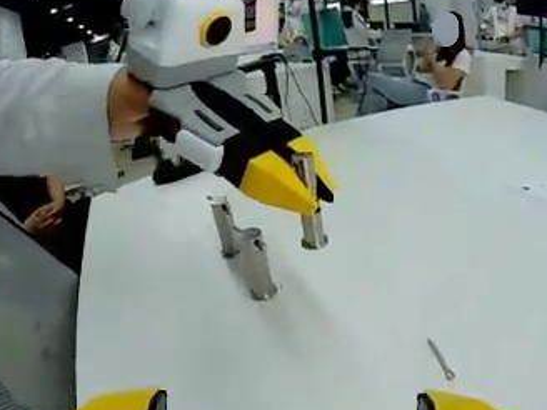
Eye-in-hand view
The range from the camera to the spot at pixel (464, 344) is 22 centimeters.
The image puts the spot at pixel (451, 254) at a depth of 32 centimeters.
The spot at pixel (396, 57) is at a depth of 304 centimeters.
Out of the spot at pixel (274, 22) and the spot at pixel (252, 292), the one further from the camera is the spot at pixel (274, 22).
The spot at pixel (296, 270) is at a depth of 34 centimeters.
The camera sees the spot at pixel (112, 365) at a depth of 25 centimeters.
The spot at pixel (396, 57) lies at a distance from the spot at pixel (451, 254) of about 325 centimeters.
